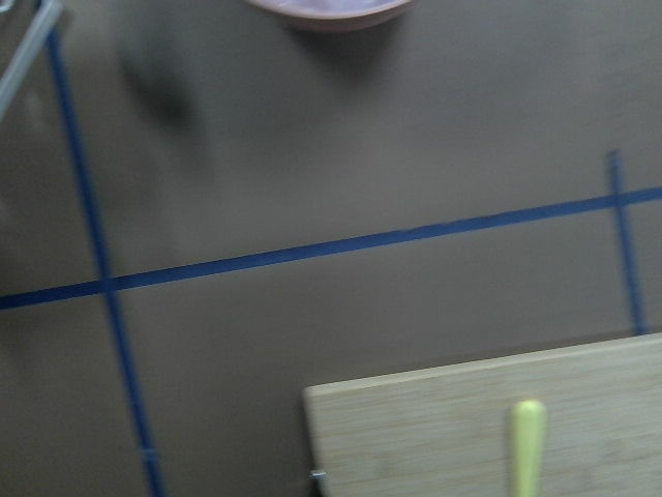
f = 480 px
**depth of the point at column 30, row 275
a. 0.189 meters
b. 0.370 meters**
b. 0.370 meters

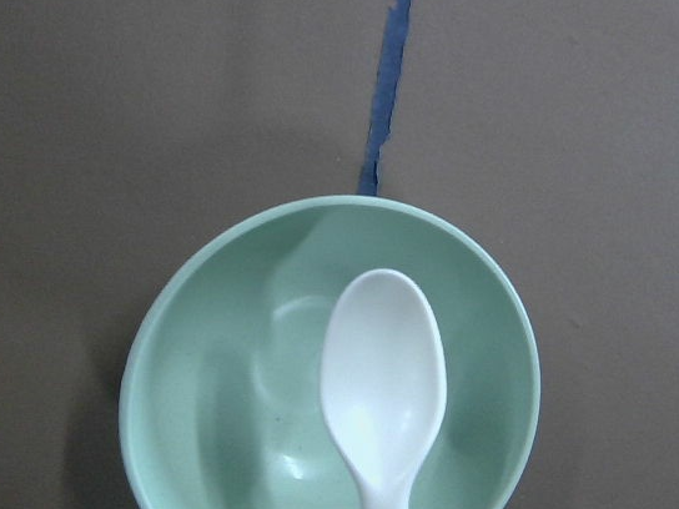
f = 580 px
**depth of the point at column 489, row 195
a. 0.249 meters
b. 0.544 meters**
a. 0.249 meters

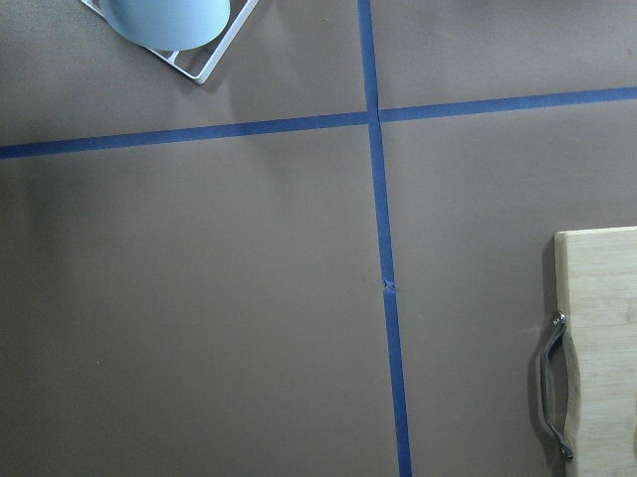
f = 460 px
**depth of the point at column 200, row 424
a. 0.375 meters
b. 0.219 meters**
a. 0.375 meters

